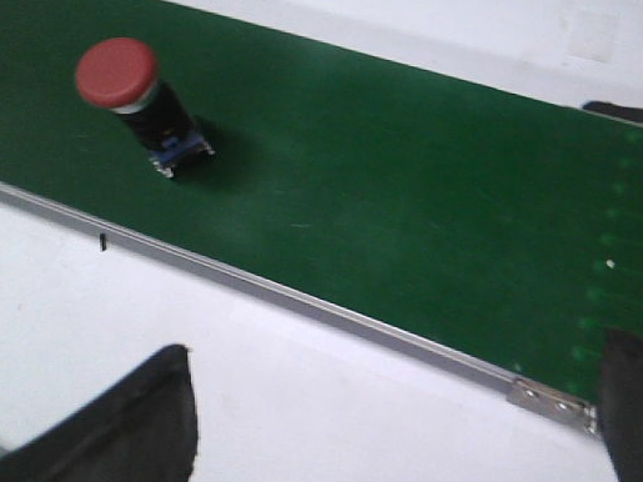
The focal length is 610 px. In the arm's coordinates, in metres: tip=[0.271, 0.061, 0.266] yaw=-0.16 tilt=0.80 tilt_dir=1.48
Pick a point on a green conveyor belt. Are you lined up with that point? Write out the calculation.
Green conveyor belt: at (503, 225)
Going straight down, the gripper lands at: (439, 466)
Offset right in the picture ≈ 0.040 m
Offset up in the picture ≈ 0.111 m
Picture right, in the arm's axes = (cos(yaw), sin(yaw)) = (cos(-0.16), sin(-0.16)) = (0.987, -0.159)
Picture up, in the arm's axes = (-sin(yaw), cos(yaw)) = (0.159, 0.987)
Move = offset right · picture right + offset up · picture up = 0.040 · (0.987, -0.159) + 0.111 · (0.159, 0.987) = (0.057, 0.103) m
New position = tip + move = (0.271, 0.061) + (0.057, 0.103) = (0.328, 0.164) m
Length of the move = √(0.057² + 0.103²) = 0.118 m
Lined up (within 0.02 m)? 0.118 ≥ 0.02, so no
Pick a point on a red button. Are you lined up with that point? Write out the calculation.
Red button: at (115, 71)
Going straight down, the gripper lands at: (439, 466)
Offset right in the picture ≈ -0.129 m
Offset up in the picture ≈ 0.151 m
Picture right, in the arm's axes = (cos(yaw), sin(yaw)) = (cos(-0.16), sin(-0.16)) = (0.987, -0.159)
Picture up, in the arm's axes = (-sin(yaw), cos(yaw)) = (0.159, 0.987)
Move = offset right · picture right + offset up · picture up = -0.129 · (0.987, -0.159) + 0.151 · (0.159, 0.987) = (-0.103, 0.170) m
New position = tip + move = (0.271, 0.061) + (-0.103, 0.170) = (0.168, 0.231) m
Length of the move = √((-0.103)² + 0.170²) = 0.199 m
Lined up (within 0.02 m)? 0.199 ≥ 0.02, so no
